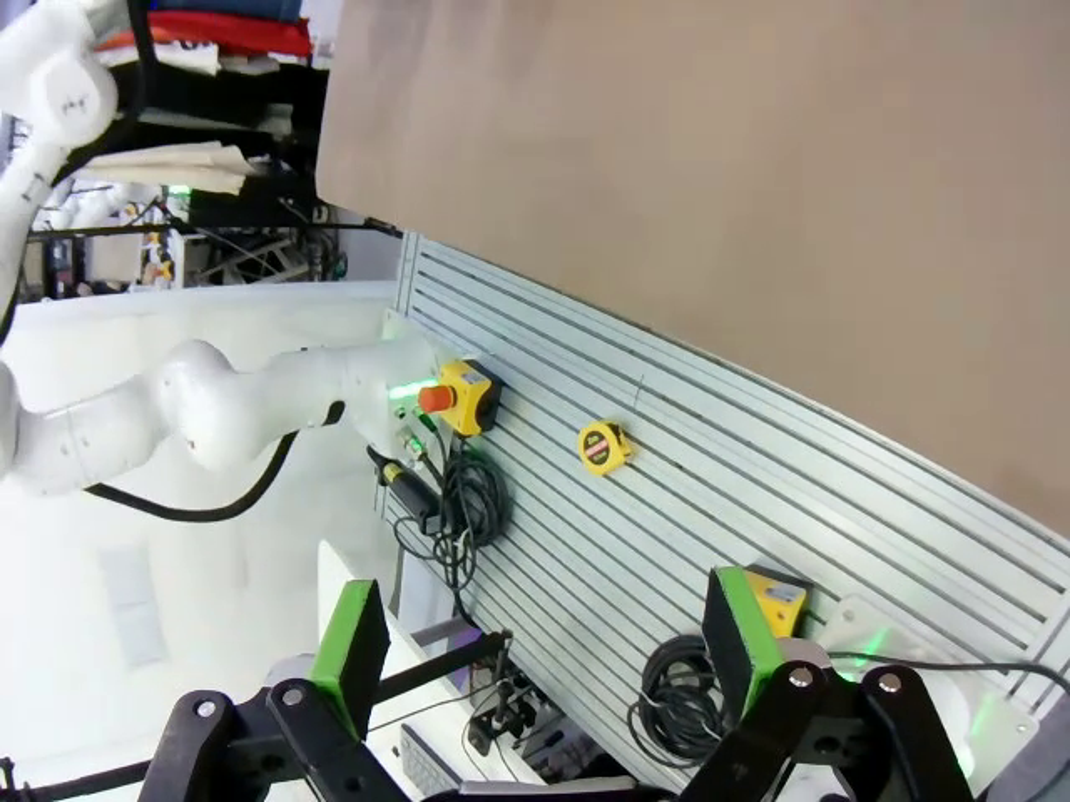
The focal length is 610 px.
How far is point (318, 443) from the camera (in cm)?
212.3
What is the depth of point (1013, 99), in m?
0.235
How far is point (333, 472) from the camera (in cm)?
222.0
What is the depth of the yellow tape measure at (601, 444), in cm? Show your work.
True size ≈ 5.7 cm
Edge pixels: (590, 425), (616, 468)
Size in the image = √((616 - 590)² + (468 - 425)²) = 50 px
Depth = focal length · true size / size in the image = 610 · 5.7 / 50 = 69.5 cm
